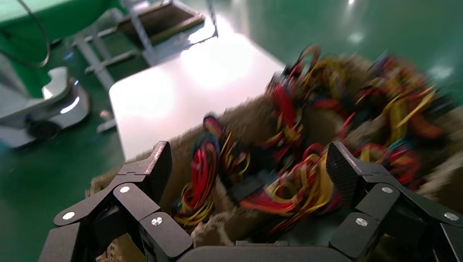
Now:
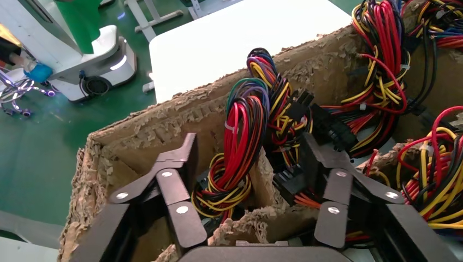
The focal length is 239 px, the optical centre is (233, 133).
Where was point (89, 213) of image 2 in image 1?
hidden
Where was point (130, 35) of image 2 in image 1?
[80, 74]
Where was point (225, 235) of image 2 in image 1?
[198, 234]
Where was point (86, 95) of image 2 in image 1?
[31, 140]
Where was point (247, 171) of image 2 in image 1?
[209, 193]
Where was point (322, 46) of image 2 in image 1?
[250, 108]
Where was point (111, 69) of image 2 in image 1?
[62, 111]
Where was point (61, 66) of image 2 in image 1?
[4, 111]
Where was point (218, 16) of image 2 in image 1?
[173, 64]
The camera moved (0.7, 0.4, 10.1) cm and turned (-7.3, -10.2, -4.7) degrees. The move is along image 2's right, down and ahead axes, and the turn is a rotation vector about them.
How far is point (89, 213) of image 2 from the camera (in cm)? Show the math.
Same point in image 1: hidden, so can't triangulate
Depth by eye ≈ 15.6 cm
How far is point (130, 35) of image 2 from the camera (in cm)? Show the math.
Same point in image 1: (80, 74)
Lens distortion: small
Corrected for the turn = (80, 74) rotated by (7.3, 10.2, 4.7) degrees = (136, 37)
Shift in x = 136 - 130 = 6 px, too small to triangulate
Depth by eye ≈ 238.0 cm
